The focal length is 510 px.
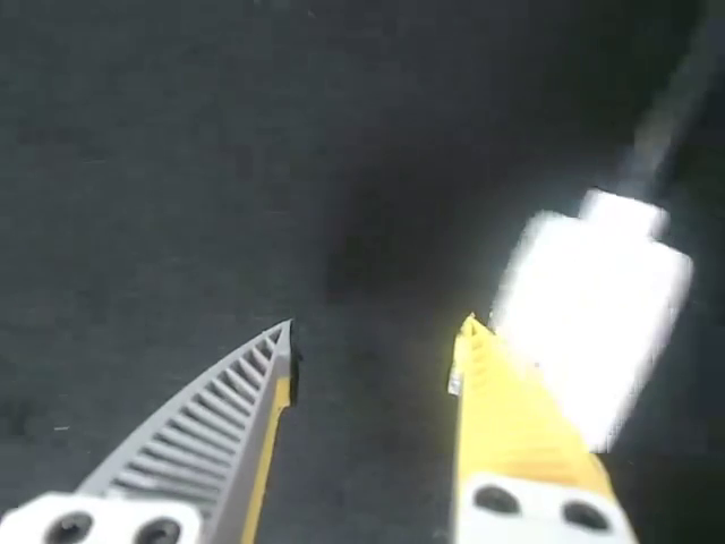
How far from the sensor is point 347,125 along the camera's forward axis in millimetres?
128

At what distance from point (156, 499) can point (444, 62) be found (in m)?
0.107

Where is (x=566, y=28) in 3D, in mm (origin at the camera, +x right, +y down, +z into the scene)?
(49, -53, 117)

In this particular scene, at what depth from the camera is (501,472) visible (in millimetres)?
82

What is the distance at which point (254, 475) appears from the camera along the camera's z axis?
9.2 centimetres

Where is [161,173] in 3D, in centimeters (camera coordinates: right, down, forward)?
(-5.0, -2.4, 13.8)

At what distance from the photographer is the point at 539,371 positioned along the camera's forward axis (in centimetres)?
10.7

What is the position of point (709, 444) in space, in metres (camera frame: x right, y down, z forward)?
(0.094, 0.047, 0.134)

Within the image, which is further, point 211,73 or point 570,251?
point 211,73

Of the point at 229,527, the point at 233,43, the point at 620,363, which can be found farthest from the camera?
the point at 233,43

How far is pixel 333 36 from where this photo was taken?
0.124 m

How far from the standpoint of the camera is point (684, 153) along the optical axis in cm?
11.9

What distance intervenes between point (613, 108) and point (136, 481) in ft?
0.403

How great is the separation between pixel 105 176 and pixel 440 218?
9.0cm

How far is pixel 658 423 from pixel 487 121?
9.0cm

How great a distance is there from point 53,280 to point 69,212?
0.070 feet

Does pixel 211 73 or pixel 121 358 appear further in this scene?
pixel 121 358

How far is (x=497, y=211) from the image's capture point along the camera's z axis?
12.7 centimetres

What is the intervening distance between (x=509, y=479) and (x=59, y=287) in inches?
5.22

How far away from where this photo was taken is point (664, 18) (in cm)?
11.4

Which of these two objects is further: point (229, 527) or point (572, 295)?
point (572, 295)

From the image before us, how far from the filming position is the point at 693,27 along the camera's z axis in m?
0.113

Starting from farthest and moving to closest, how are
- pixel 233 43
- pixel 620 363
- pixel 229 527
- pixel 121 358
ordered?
pixel 121 358, pixel 233 43, pixel 620 363, pixel 229 527
